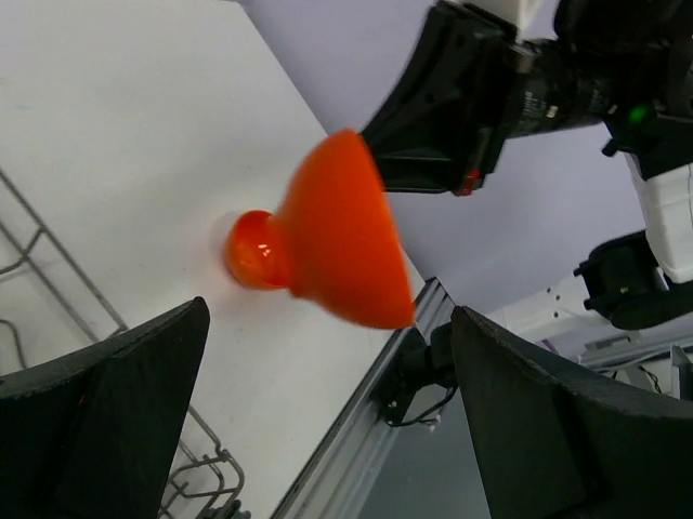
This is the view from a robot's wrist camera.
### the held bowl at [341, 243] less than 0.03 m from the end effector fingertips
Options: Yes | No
No

